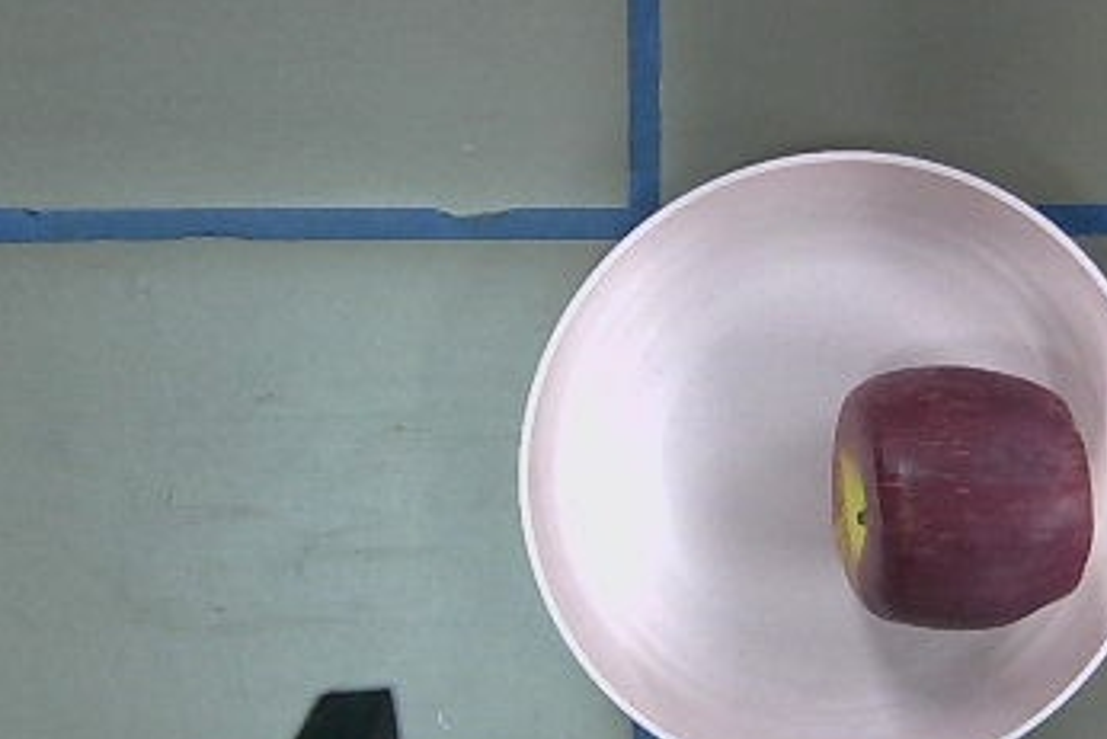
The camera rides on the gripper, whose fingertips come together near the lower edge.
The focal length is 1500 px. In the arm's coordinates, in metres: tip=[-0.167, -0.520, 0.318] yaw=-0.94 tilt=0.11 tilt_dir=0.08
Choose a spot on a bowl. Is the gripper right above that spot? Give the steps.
Bowl: at (702, 363)
Where the gripper would land: (745, 376)
Error right in the picture ≈ -0.014 m
Error up in the picture ≈ 0.005 m
Picture right, in the arm's axes = (cos(yaw), sin(yaw)) = (cos(-0.94), sin(-0.94)) = (0.590, -0.808)
Picture up, in the arm's axes = (-sin(yaw), cos(yaw)) = (0.808, 0.590)
Move = error right * picture right + error up * picture up = -0.014 * (0.590, -0.808) + 0.005 * (0.808, 0.590) = (-0.004, 0.014) m
New position = tip + move = (-0.167, -0.520) + (-0.004, 0.014) = (-0.171, -0.506) m
Distance to move = sqrt((-0.004)^2 + 0.014^2) = 0.015 m
Lined up (within 0.02 m)? 0.015 < 0.02, so yes
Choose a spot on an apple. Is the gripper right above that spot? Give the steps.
Apple: at (958, 459)
Where the gripper would land: (745, 376)
Error right in the picture ≈ 0.054 m
Error up in the picture ≈ -0.014 m
Picture right, in the arm's axes = (cos(yaw), sin(yaw)) = (cos(-0.94), sin(-0.94)) = (0.590, -0.808)
Picture up, in the arm's axes = (-sin(yaw), cos(yaw)) = (0.808, 0.590)
Move = error right * picture right + error up * picture up = 0.054 * (0.590, -0.808) + (-0.014) * (0.808, 0.590) = (0.021, -0.052) m
New position = tip + move = (-0.167, -0.520) + (0.021, -0.052) = (-0.146, -0.572) m
Distance to move = sqrt(0.021^2 + (-0.052)^2) = 0.056 m
Lined up (within 0.02 m)? 0.056 >= 0.02, so no
